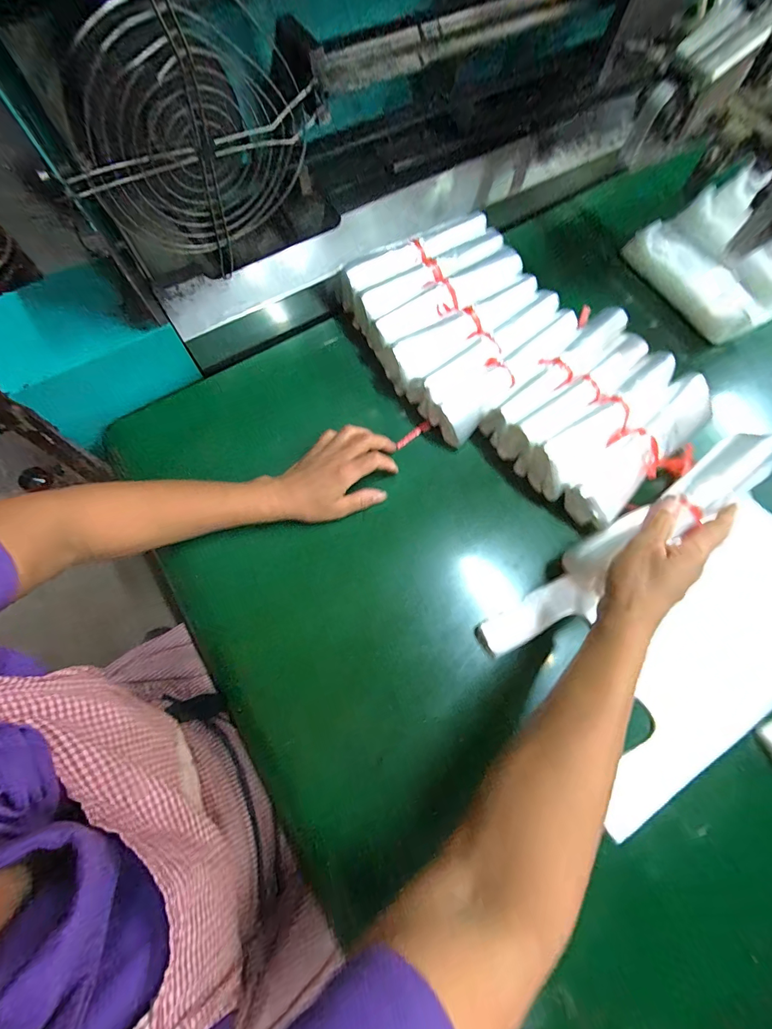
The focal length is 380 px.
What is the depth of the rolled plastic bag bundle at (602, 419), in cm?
42.5
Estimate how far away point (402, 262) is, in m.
0.459
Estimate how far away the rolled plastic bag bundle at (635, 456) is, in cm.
41.7
